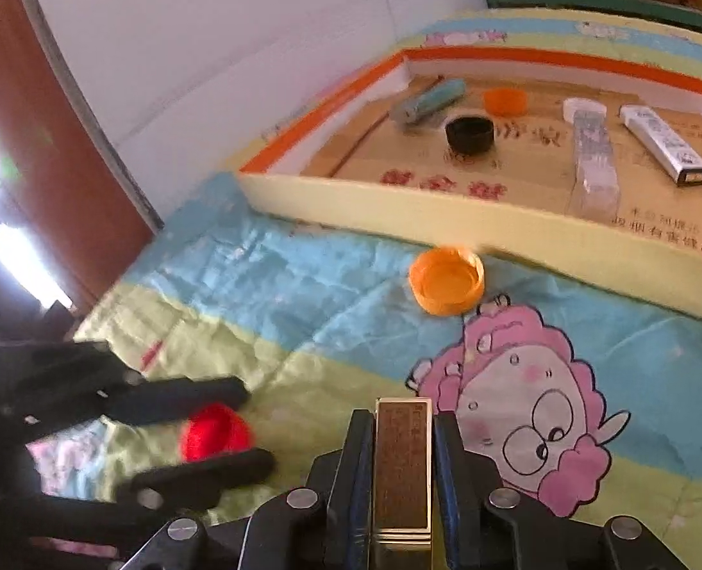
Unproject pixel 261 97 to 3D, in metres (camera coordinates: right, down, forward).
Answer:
(-0.096, -0.191, 0.366)

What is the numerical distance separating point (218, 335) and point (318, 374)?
6.5cm

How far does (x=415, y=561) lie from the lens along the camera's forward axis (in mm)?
87

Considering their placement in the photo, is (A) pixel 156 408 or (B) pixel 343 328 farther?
(B) pixel 343 328

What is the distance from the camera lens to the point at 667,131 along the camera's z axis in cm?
17.4

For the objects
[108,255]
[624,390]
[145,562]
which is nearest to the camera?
[145,562]

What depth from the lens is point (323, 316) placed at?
179 mm

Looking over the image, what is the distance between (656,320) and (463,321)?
0.081 metres

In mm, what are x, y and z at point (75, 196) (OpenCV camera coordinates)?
(-216, -72, 248)

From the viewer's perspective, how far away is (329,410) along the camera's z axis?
0.146 m

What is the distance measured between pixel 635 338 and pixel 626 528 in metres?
0.089

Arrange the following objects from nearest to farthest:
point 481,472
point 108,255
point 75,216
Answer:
point 481,472, point 75,216, point 108,255

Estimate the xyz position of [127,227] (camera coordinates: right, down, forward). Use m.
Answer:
(-0.189, -0.051, 0.292)

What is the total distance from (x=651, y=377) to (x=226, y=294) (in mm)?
205

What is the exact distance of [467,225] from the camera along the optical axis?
160 mm

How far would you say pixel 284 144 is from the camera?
0.859 feet

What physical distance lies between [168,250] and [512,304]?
0.237 meters

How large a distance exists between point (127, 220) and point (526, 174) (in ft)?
0.977

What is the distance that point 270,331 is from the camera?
0.600 ft

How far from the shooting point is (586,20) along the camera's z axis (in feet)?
1.461

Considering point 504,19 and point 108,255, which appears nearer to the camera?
point 108,255

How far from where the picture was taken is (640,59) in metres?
0.302
